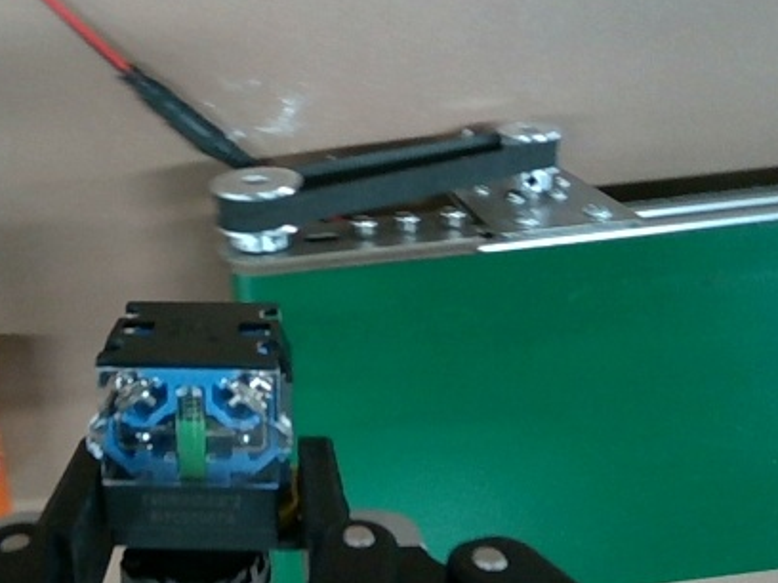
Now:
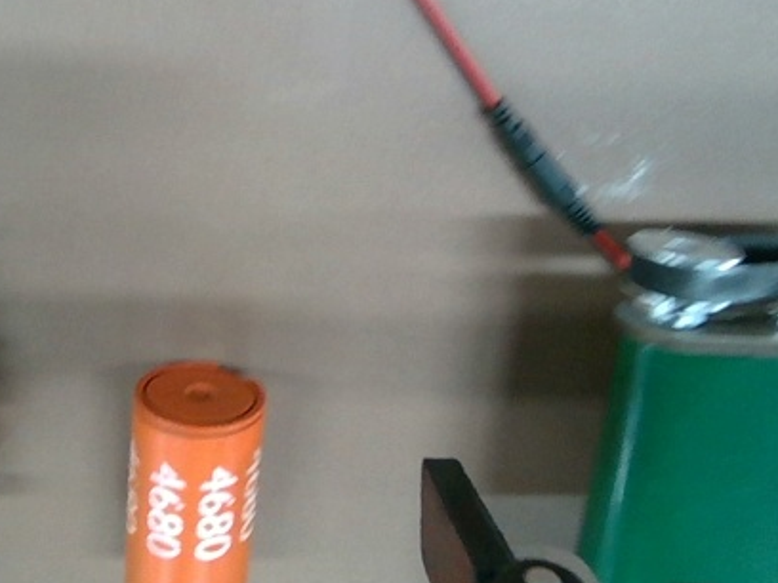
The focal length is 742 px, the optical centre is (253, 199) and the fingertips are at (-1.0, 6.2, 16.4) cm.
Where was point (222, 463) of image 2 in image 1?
out of view
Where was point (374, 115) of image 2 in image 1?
[22, 95]
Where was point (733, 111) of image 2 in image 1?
[363, 40]
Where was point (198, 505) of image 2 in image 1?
out of view
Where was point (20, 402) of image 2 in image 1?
out of view
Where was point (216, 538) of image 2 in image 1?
out of view
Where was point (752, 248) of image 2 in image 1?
[314, 175]
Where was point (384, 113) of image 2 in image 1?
[30, 92]
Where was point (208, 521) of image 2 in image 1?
out of view
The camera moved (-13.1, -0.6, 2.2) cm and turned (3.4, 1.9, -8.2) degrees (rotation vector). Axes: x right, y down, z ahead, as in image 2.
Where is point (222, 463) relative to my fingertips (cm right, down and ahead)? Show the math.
In image 1: out of view, so can't triangulate
Estimated depth ≈ 24.2 cm
Right of the camera = (x - centre x) * depth / focal length = (222 - 253) * 24.2 / 742 = -1.0 cm
Down from the camera = (y - centre y) * depth / focal length = (463 - 199) * 24.2 / 742 = 8.6 cm
Offset = (right, down, depth) - fingertips = (-1.0, 8.6, 24.2) - (-1.0, 6.2, 16.4) = (0.0, 2.4, 7.8) cm
Between the fingers? no
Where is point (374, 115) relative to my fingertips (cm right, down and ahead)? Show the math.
In image 1: (22, 95)
Lens distortion: small
Without the rotation = (22, 95) rotated by (-3.4, -1.9, 8.2) degrees = (11, 105)
Shift in x = 11 - 374 = -363 px
Pixels from centre = 11 - 253 = -242 px
Depth = (focal length * move right - pixels from centre * move ahead) / shift = (742 * (-13.1) - (-242) * 2.2) / (-363) = (-9720.2 - (-532.4)) / (-363) = -9187.8 / (-363) = 25.3 cm
Right of the camera = (x - centre x) * depth / focal length = (374 - 253) * 25.3 / 742 = 4.1 cm
Down from the camera = (y - centre y) * depth / focal length = (115 - 199) * 25.3 / 742 = -2.9 cm
Offset = (right, down, depth) - fingertips = (4.1, -2.9, 25.3) - (-1.0, 6.2, 16.4) = (5.1, -9.1, 8.9) cm
Between the fingers? no
